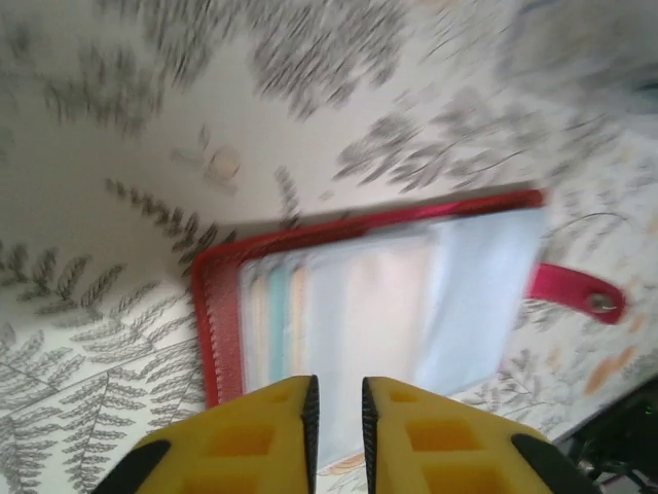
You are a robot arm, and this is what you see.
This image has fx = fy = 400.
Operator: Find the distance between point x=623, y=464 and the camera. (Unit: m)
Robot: Approx. 0.395 m
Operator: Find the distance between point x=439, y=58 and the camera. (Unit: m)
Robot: Approx. 0.128 m
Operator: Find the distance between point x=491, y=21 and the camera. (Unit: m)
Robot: Approx. 0.134 m
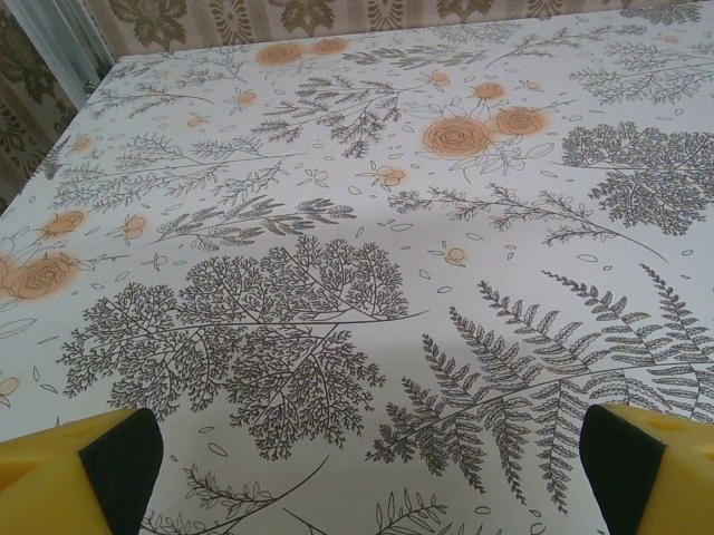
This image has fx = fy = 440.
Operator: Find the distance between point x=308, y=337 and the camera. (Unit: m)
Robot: Approx. 0.187 m
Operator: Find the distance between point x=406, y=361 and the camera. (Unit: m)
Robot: Approx. 0.176 m
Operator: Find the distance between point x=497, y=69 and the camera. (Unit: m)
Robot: Approx. 0.307 m
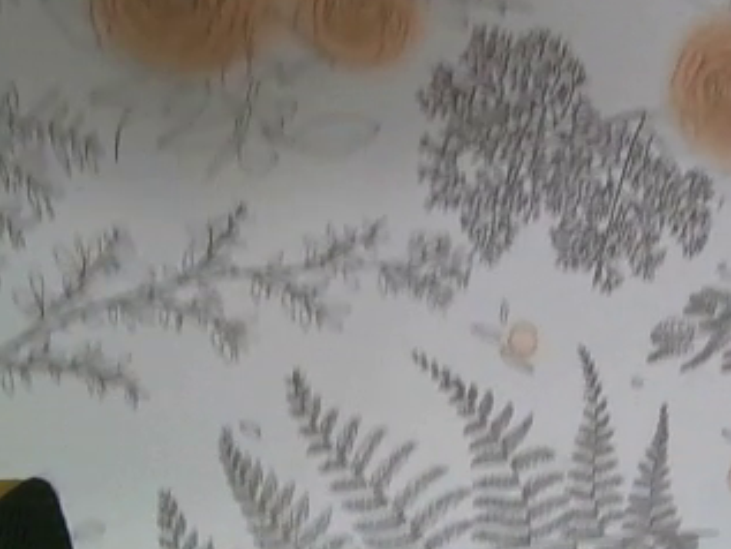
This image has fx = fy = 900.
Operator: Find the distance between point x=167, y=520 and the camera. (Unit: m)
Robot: Approx. 0.210 m
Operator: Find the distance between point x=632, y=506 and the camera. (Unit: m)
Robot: Approx. 0.230 m
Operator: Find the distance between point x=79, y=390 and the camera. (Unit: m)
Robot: Approx. 0.206 m
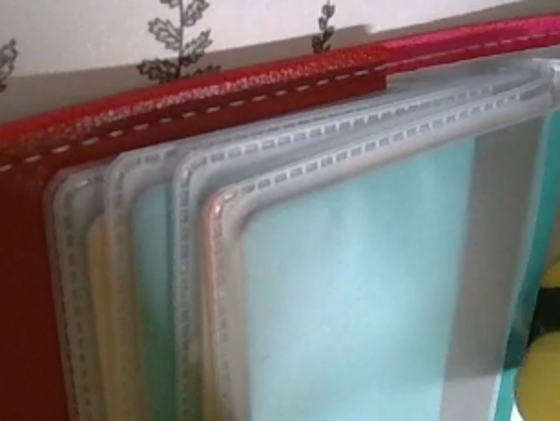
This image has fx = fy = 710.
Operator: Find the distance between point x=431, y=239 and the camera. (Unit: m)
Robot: Approx. 0.101 m
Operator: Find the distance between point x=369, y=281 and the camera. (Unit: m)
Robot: Approx. 0.096 m
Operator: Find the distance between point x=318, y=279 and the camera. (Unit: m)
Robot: Approx. 0.089 m
